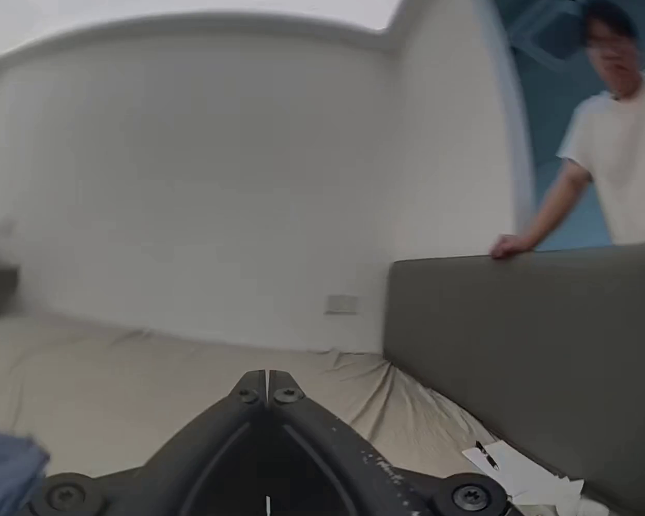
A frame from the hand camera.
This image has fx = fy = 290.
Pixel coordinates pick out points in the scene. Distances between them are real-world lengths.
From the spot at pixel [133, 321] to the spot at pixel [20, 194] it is 1.16 m.
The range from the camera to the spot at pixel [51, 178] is 1.18 m.
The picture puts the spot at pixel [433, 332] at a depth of 1.05 m.
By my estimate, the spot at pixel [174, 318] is 1.34 m from the camera.
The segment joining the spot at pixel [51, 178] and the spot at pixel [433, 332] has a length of 2.15 m.
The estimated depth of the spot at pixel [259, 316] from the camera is 1.43 m.
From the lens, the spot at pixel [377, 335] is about 1.57 m away.
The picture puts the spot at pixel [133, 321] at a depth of 1.28 m.
